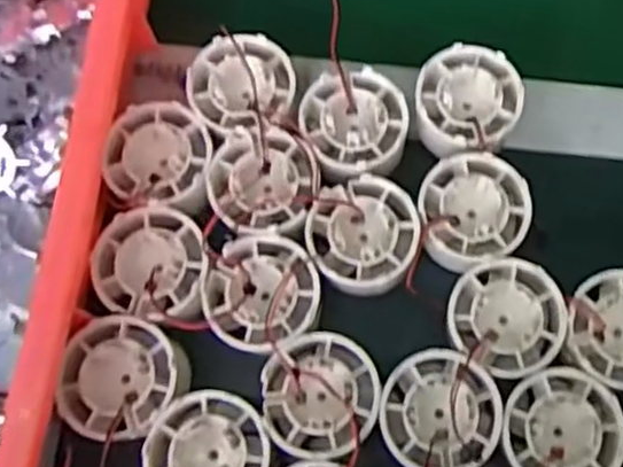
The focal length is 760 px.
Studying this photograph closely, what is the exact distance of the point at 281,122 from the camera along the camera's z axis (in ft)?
1.234

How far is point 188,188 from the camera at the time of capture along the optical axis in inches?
14.45

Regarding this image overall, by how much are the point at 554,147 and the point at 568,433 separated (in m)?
0.145

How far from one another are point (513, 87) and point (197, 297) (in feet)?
0.594

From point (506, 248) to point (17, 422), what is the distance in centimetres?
21.3

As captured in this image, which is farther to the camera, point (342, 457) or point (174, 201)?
point (174, 201)

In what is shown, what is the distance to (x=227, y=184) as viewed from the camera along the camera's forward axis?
0.372m

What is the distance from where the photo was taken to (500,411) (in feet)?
1.078

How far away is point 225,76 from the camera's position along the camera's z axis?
0.384 m

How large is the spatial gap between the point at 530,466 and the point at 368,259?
114mm

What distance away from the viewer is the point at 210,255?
357 mm

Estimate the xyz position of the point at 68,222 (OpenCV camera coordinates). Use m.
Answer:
(-0.099, -0.005, 0.325)

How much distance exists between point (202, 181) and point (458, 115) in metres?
0.130

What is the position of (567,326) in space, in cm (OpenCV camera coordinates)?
(11.4, 4.2, 33.4)

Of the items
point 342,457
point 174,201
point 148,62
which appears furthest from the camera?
point 148,62

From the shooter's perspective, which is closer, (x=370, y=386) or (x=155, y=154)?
(x=370, y=386)

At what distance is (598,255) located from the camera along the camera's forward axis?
1.228 ft

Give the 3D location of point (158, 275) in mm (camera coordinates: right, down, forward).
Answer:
(-68, 19, 358)

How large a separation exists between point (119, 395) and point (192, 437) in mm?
38

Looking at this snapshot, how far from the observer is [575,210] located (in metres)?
0.384

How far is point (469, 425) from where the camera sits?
1.071 feet

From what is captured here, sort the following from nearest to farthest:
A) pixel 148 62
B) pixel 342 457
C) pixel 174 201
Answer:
pixel 342 457
pixel 174 201
pixel 148 62

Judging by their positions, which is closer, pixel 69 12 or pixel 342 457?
pixel 342 457
